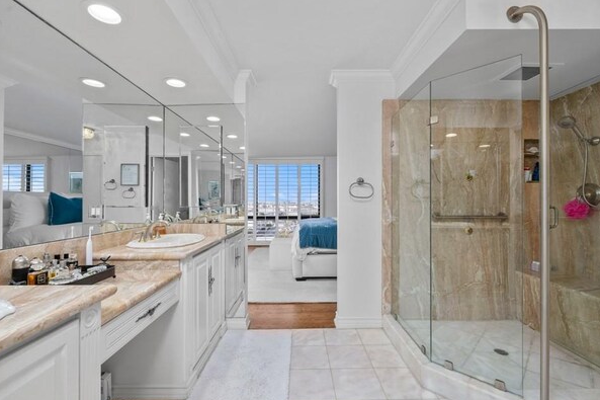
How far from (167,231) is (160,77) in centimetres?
125

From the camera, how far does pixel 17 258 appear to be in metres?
1.19

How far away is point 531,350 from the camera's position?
2022mm

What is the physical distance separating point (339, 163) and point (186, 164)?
1.48 metres

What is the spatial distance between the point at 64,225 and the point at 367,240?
2.29 meters

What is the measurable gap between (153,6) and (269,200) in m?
6.27

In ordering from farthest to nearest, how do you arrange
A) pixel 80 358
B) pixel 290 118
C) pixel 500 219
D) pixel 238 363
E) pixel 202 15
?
1. pixel 290 118
2. pixel 500 219
3. pixel 238 363
4. pixel 202 15
5. pixel 80 358

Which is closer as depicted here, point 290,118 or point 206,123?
point 206,123

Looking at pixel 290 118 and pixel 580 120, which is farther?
pixel 290 118

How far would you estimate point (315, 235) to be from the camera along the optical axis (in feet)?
13.5

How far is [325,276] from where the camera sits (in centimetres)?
409

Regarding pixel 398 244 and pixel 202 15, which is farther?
pixel 398 244

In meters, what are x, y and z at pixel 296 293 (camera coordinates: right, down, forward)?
(-0.04, 1.19, 3.53)

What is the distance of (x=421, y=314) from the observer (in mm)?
2299

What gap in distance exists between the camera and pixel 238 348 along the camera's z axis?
224 centimetres

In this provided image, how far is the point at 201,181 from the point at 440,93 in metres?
2.28

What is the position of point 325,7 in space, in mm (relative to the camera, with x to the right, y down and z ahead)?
(158, -1206, 1777)

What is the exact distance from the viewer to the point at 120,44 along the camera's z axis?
5.25 ft

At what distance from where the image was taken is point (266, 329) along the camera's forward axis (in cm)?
259

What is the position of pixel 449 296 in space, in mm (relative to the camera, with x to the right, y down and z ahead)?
(1297, 836, 2399)

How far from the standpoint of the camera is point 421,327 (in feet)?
7.28

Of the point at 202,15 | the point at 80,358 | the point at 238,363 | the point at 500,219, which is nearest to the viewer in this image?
the point at 80,358

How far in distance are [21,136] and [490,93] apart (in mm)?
2978
